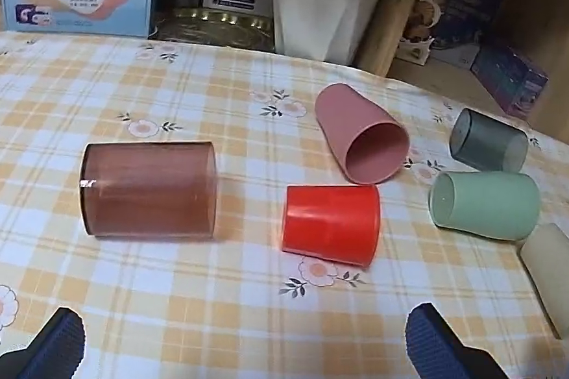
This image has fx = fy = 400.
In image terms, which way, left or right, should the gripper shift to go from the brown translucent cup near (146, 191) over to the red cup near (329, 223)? Right.
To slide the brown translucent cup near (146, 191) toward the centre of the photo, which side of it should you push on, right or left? Left.
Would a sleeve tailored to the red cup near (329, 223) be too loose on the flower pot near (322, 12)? No.
